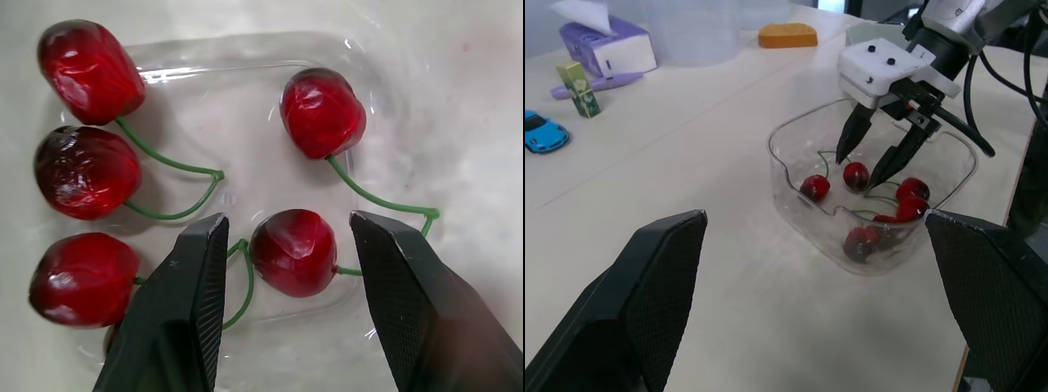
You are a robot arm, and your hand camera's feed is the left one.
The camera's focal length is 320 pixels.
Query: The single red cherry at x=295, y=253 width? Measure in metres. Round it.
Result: 0.03 m
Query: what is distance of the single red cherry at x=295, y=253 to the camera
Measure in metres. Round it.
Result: 0.10 m
